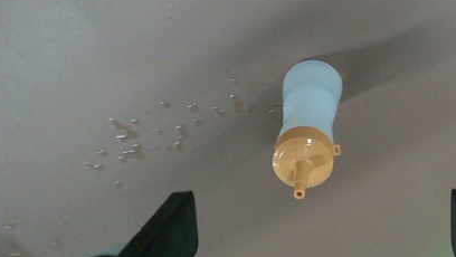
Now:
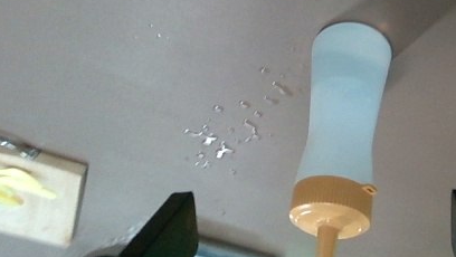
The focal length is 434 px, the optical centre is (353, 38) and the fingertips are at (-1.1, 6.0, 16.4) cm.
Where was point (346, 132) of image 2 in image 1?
[318, 112]
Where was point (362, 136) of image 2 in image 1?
[327, 119]
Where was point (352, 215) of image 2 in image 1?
[326, 156]
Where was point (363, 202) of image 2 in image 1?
[332, 154]
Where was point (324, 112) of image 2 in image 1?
[300, 100]
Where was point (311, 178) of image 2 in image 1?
[297, 127]
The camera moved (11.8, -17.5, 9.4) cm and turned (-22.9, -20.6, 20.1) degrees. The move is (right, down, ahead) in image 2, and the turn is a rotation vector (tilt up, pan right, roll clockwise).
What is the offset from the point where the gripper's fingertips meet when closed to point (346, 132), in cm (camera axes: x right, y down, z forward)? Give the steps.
Same point in image 1: (318, 112)
Lens distortion: small
With the camera's turn undone = (318, 112) rotated by (22.9, 20.6, -20.1) degrees = (474, -84)
Shift in y = -84 − 132 = -216 px
Pixels from centre = -84 − 38 = -122 px
Depth = (focal length × move down − pixels from centre × move ahead) / shift = (434 × (-17.5) − (-122) × 9.4) / (-216) = (-7595 − (-1146.8)) / (-216) = -6448.2 / (-216) = 29.9 cm
Right of the camera = (x − centre x) × depth / focal length = (346 − 353) × 29.9 / 434 = -0.5 cm
Down from the camera = (y − centre y) × depth / focal length = (132 − 38) × 29.9 / 434 = 6.5 cm
From the fingertips = (right, down, depth) − fingertips = (-0.5, 6.5, 29.9) − (-1.1, 6.0, 16.4) = (0.6, 0.5, 13.5) cm
Between the fingers? no
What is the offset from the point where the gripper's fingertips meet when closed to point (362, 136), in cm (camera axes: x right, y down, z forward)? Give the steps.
Same point in image 1: (327, 119)
Lens distortion: small
With the camera's turn undone = (327, 119) rotated by (22.9, 20.6, -20.1) degrees = (486, -80)
Shift in y = -80 − 136 = -216 px
Pixels from centre = -80 − 38 = -118 px
Depth = (focal length × move down − pixels from centre × move ahead) / shift = (434 × (-17.5) − (-118) × 9.4) / (-216) = (-7595 − (-1109.2)) / (-216) = -6485.8 / (-216) = 30.0 cm
Right of the camera = (x − centre x) × depth / focal length = (362 − 353) × 30.0 / 434 = 0.6 cm
Down from the camera = (y − centre y) × depth / focal length = (136 − 38) × 30.0 / 434 = 6.8 cm
From the fingertips = (right, down, depth) − fingertips = (0.6, 6.8, 30.0) − (-1.1, 6.0, 16.4) = (1.7, 0.8, 13.6) cm
Between the fingers? no
